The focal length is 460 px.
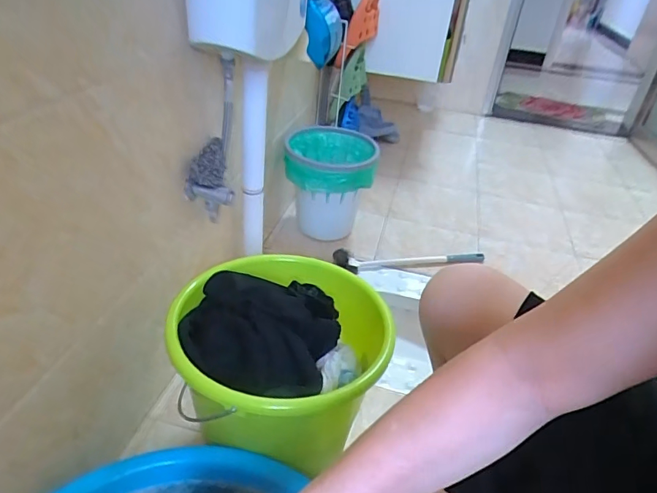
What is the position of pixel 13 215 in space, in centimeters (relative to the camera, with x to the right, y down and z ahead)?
(-32.2, -3.2, 47.4)

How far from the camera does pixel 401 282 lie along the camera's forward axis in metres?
1.266

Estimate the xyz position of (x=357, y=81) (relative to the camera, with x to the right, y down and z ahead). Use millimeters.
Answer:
(99, -563, 1580)

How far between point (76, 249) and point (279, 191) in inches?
32.46

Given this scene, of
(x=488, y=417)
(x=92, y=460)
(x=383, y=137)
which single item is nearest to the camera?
(x=488, y=417)

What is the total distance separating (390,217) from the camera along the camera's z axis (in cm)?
152.7

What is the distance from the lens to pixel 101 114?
578mm

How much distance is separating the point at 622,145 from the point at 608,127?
0.254m

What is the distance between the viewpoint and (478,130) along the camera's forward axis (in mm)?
2197

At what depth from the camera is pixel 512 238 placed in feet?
4.968

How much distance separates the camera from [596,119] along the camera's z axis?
2524 mm

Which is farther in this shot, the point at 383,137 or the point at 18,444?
the point at 383,137

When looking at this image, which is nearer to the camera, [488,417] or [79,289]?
[488,417]

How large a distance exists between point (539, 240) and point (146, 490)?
4.450 ft

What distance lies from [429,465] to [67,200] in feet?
1.600

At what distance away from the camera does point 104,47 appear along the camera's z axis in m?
0.553

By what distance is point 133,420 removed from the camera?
31.42 inches

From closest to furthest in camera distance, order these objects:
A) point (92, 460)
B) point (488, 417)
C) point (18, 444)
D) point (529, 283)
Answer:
point (488, 417) < point (18, 444) < point (92, 460) < point (529, 283)

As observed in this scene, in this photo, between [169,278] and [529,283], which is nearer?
[169,278]

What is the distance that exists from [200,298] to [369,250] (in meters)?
0.707

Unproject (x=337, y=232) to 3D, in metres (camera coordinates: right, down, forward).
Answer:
(0.029, -0.042, 1.423)

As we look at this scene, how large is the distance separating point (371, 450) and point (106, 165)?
0.490 metres

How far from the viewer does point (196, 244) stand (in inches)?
35.70
